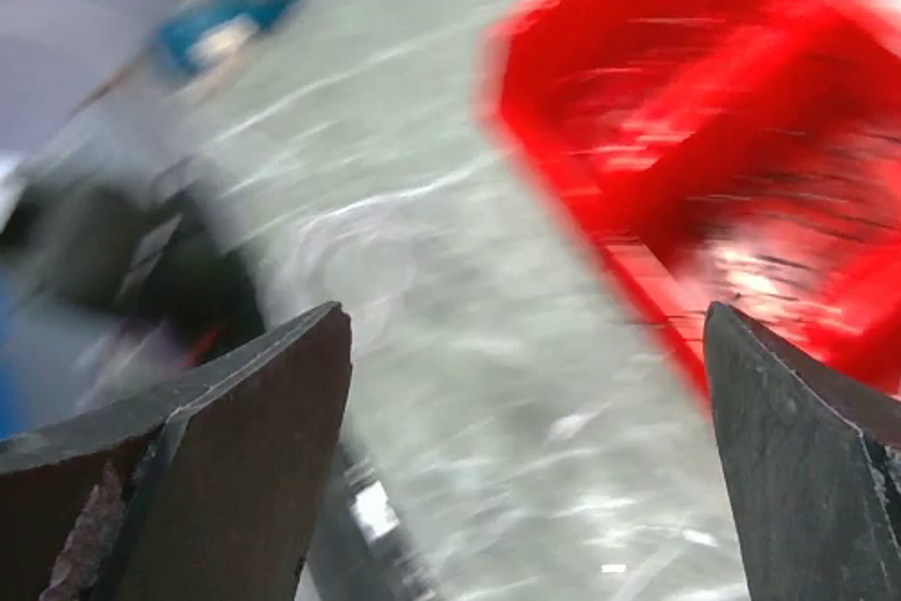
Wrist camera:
Operator: How far ahead, along the approach direction, is the red plastic compartment tray @ (x=757, y=141) from the gripper fingers?
A. 33.2 centimetres
B. 19.7 centimetres
C. 55.9 centimetres
Robot: B. 19.7 centimetres
Operator: Is the red plastic compartment tray @ (x=757, y=141) to the gripper's left or to its right?
A. right
B. left
Robot: A. right
